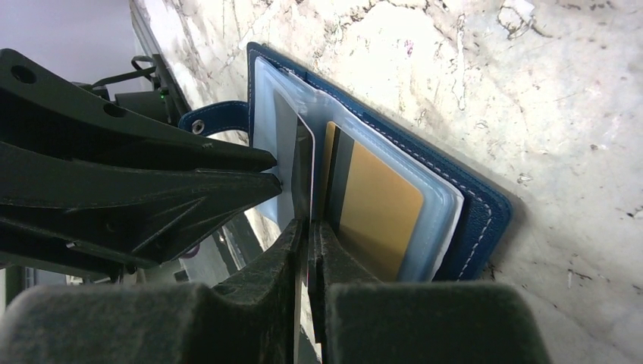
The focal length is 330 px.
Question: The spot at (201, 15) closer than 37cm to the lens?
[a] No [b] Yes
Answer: b

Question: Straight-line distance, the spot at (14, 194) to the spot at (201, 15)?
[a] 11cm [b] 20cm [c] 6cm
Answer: b

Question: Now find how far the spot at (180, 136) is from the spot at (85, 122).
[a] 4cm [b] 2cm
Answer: a

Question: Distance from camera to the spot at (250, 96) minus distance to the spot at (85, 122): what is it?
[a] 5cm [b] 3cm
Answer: a

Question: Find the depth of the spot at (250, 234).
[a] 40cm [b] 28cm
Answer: b

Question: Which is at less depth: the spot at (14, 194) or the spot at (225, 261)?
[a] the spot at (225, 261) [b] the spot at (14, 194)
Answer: b

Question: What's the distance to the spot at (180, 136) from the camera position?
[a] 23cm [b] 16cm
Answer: b

